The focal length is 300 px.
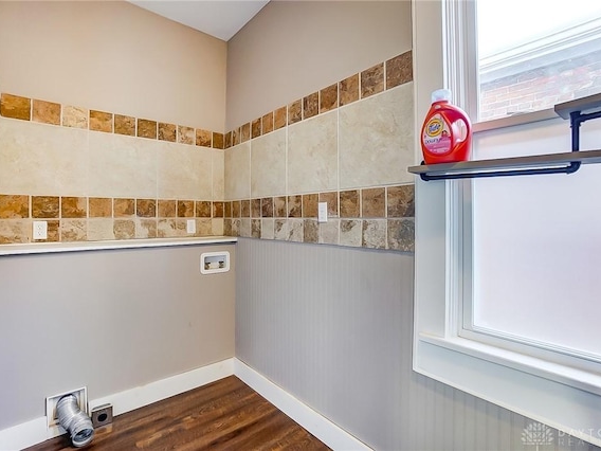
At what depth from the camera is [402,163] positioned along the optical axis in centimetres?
118

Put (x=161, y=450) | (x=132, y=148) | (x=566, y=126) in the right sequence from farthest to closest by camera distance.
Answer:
(x=132, y=148), (x=161, y=450), (x=566, y=126)

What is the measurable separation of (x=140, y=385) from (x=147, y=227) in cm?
95

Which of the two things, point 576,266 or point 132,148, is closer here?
point 576,266

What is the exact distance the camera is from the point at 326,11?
150 cm

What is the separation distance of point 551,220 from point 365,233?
0.62 meters

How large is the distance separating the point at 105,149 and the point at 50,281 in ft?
2.55

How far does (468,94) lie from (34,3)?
213 centimetres

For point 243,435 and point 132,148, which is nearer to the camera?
point 243,435

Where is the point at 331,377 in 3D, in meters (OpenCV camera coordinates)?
(0.15, 0.75, 1.49)

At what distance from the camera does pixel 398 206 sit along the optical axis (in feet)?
3.91

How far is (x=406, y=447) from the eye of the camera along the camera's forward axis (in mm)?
1179

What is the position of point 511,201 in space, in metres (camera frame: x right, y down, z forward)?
(0.67, -0.08, 0.96)

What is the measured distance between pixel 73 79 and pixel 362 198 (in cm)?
172

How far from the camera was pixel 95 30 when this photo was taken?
5.74 feet

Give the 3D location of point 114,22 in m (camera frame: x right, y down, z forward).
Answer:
(-1.11, -1.21, 1.81)

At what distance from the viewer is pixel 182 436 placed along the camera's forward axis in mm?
1545

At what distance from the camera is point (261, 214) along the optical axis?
6.30 feet

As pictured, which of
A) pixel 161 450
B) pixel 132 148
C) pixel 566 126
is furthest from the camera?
pixel 132 148

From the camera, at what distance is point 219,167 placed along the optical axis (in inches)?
88.9

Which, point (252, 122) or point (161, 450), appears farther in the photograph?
point (252, 122)

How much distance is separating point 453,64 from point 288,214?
1026 mm

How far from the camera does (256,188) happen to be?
1.96m
